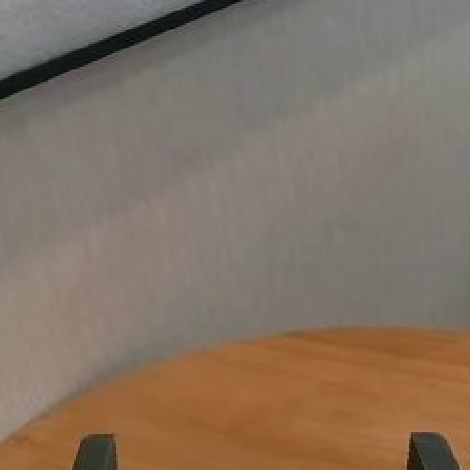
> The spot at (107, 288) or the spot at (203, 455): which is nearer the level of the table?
The spot at (203, 455)
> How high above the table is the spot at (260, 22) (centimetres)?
20.7 cm
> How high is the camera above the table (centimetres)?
35.1 cm
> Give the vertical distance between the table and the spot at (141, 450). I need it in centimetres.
0.0 cm
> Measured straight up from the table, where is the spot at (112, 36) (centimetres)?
24.7 cm
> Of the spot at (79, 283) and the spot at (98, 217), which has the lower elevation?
The spot at (79, 283)
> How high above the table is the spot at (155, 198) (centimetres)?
11.0 cm
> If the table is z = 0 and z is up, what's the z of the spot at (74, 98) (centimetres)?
21.1 cm
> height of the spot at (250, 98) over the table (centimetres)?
14.9 cm
